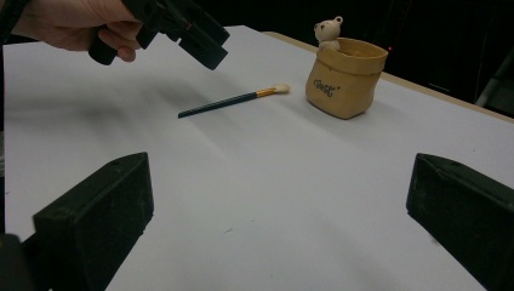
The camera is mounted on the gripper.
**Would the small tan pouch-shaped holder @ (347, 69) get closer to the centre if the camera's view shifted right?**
yes

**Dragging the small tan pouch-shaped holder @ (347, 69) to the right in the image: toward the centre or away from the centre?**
away from the centre

